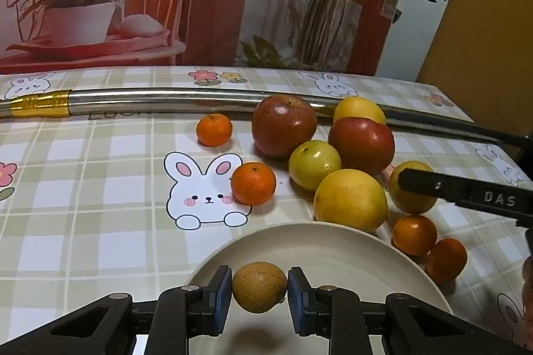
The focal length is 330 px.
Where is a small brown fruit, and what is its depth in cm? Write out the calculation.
Pixel: (259, 293)
Opposite edges: (259, 261), (259, 313)
Span in pixels = 313 − 261 = 52 px
Real span ≈ 2.4 cm
Depth = focal length × real span / span in pixels = 330 × 2.4 / 52 = 15.2 cm
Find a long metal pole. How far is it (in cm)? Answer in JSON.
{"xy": [185, 100], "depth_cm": 34.1}
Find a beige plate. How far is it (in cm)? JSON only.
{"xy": [333, 251], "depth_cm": 23.8}
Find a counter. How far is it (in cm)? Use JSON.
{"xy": [46, 216], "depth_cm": 22.4}
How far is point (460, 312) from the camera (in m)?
0.23
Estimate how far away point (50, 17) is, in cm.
45.5
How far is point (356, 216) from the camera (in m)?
0.24
